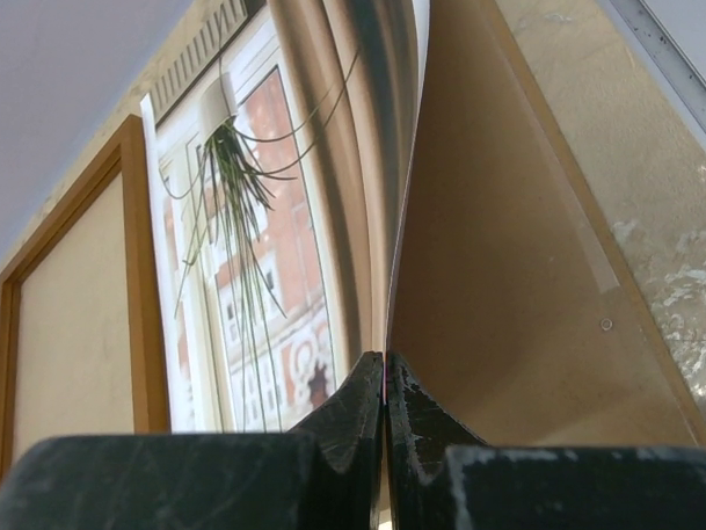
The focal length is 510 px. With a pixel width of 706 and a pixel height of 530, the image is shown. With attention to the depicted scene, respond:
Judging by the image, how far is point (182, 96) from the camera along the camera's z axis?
1.434 ft

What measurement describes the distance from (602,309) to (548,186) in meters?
0.056

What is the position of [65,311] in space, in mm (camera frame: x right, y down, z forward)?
(-294, 48, 535)

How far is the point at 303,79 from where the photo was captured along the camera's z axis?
32.9 centimetres

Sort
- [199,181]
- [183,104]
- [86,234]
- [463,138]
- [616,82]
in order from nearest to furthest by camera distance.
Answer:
[616,82]
[463,138]
[199,181]
[183,104]
[86,234]

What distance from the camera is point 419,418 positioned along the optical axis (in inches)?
3.59

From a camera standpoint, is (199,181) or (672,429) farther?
(199,181)

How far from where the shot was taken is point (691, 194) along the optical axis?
0.170 meters

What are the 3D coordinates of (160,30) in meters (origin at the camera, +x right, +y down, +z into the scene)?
(-0.186, -0.228, 0.507)

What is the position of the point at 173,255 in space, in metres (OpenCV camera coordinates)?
(-0.136, -0.007, 0.395)

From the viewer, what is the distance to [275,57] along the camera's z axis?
14.03 inches

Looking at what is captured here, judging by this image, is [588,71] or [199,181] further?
[199,181]

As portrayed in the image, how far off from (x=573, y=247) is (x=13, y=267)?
65.7 centimetres

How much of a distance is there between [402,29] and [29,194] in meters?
0.586

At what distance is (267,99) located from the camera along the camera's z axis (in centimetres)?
35.3

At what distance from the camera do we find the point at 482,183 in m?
0.225

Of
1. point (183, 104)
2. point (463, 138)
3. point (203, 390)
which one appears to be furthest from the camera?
point (183, 104)

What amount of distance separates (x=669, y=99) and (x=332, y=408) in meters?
0.193

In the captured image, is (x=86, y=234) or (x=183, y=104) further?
(x=86, y=234)

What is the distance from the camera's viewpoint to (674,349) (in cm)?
16.2

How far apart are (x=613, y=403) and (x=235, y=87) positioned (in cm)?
33.2

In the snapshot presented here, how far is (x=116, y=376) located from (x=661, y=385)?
0.408 meters

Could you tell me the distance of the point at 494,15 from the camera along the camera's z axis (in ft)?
0.789
